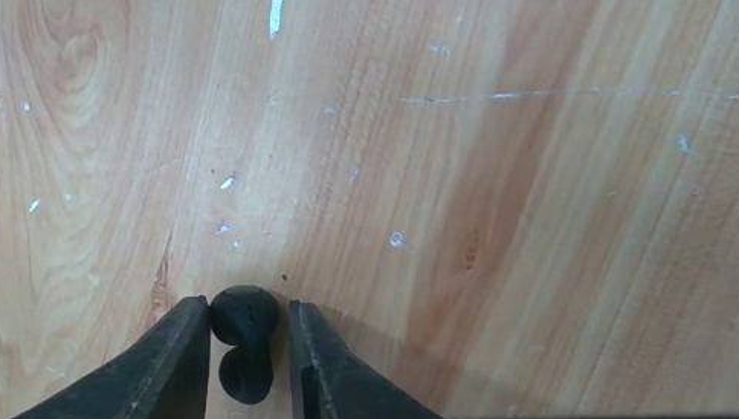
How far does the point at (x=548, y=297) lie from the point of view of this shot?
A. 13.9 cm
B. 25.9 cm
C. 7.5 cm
A

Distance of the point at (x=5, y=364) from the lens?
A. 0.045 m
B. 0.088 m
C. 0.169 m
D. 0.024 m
C

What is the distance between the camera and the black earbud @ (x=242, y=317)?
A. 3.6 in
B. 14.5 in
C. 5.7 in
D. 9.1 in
C

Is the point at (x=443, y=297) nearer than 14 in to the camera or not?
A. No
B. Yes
B

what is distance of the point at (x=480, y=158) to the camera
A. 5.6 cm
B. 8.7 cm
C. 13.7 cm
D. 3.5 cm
C

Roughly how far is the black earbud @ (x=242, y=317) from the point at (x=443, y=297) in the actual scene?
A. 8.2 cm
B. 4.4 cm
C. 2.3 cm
B

